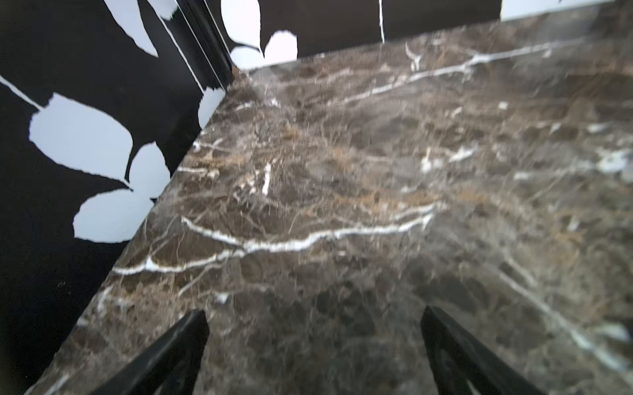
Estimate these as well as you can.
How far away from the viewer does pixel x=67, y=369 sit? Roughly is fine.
16 cm
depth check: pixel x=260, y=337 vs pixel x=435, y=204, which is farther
Pixel x=435, y=204
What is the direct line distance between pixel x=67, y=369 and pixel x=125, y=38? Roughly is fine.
33 cm
